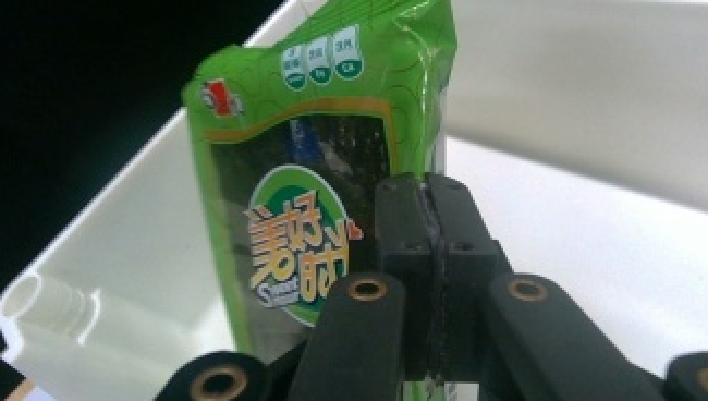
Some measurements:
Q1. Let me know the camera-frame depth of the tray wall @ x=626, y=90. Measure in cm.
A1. about 15.2 centimeters

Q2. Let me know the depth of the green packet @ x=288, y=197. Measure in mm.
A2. about 137 millimeters

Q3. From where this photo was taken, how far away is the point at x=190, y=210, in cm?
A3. about 21.2 centimeters

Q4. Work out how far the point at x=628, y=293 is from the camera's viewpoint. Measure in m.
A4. about 0.160 meters

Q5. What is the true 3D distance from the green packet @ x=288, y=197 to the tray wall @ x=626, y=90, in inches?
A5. about 4.6 inches

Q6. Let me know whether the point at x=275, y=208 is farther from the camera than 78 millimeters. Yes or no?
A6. yes

